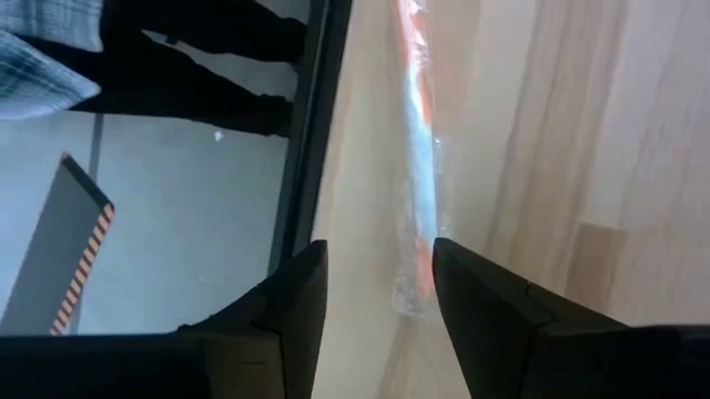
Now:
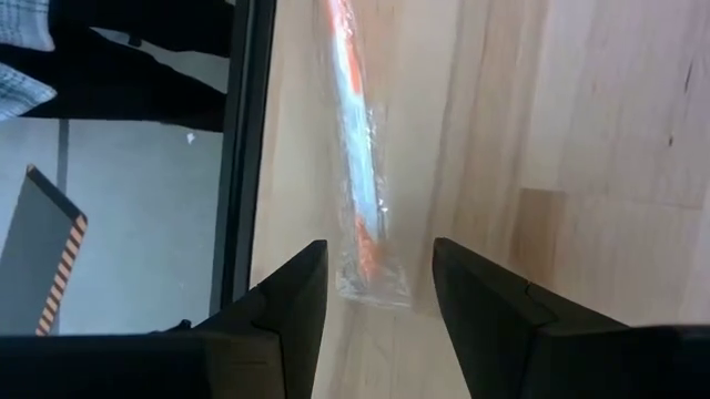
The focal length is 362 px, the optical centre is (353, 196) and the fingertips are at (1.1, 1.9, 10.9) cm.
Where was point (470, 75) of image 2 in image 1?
[538, 111]
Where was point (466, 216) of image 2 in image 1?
[524, 247]
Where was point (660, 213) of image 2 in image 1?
out of view
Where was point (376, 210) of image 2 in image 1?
[436, 234]
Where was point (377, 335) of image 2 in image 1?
[428, 349]
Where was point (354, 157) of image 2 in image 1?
[419, 184]
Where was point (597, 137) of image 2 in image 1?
[661, 179]
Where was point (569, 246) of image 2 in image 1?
[626, 283]
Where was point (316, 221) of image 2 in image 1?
[375, 240]
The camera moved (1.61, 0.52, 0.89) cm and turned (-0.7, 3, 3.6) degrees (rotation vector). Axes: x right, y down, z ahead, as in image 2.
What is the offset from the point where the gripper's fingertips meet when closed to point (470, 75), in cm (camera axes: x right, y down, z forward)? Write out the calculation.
Match in image 1: (538, 111)
Lens distortion: small
With the camera's turn undone = (538, 111) rotated by (0.7, -3, -3.6) degrees = (510, 98)
Shift in x = 510 - 470 = 40 px
Pixels from centre = 510 - 353 = 157 px
Depth = (focal length * move right - pixels from centre * move ahead) / shift = (362 * 1.61 - 157 * 0.89) / 40 = (582.82 - 139.73) / 40 = 443.09 / 40 = 11.1 cm
Right of the camera = (x - centre x) * depth / focal length = (470 - 353) * 11.1 / 362 = 3.6 cm
Down from the camera = (y - centre y) * depth / focal length = (75 - 196) * 11.1 / 362 = -3.7 cm
Offset = (right, down, depth) - fingertips = (3.6, -3.7, 11.1) - (1.1, 1.9, 10.9) = (2.5, -5.6, 0.2) cm
Would the fingertips close on that exact spot? no
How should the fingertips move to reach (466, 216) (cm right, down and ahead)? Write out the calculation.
Match in image 1: (524, 247)
Lens distortion: small
With the camera's turn undone = (524, 247) rotated by (0.7, -3, -3.6) degrees = (504, 231)
Shift in x = 504 - 466 = 38 px
Pixels from centre = 504 - 353 = 151 px
Depth = (focal length * move right - pixels from centre * move ahead) / shift = (362 * 1.61 - 151 * 0.89) / 38 = (582.82 - 134.39) / 38 = 448.43 / 38 = 11.8 cm
Right of the camera = (x - centre x) * depth / focal length = (466 - 353) * 11.8 / 362 = 3.7 cm
Down from the camera = (y - centre y) * depth / focal length = (216 - 196) * 11.8 / 362 = 0.7 cm
Offset = (right, down, depth) - fingertips = (3.7, 0.7, 11.8) - (1.1, 1.9, 10.9) = (2.6, -1.2, 0.9) cm
Would the fingertips close on that exact spot? maybe
